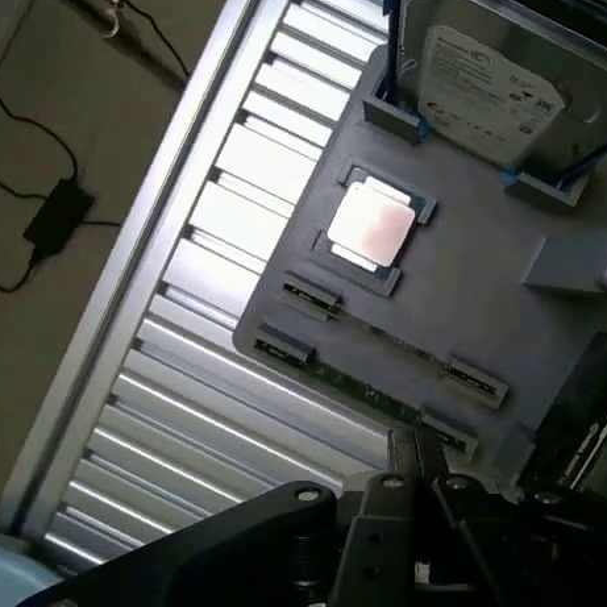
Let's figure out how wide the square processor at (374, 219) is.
About 4.2 centimeters.

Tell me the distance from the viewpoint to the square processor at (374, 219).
About 29.9 centimeters.

